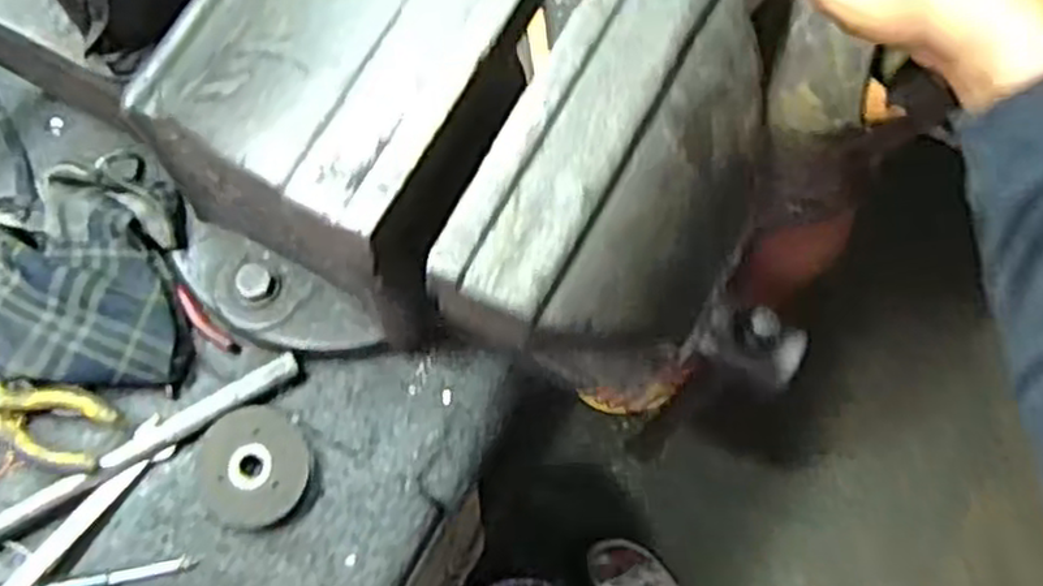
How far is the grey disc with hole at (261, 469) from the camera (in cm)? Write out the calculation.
Edge pixels: (254, 405), (254, 533)
True span ≈ 8.4 cm
Span in the image = 533 - 405 = 128 px
Focal length ≈ 910 px
Distance from the camera = focal length * true span / span in the image = 910 * 8.4 / 128 = 59.7 cm
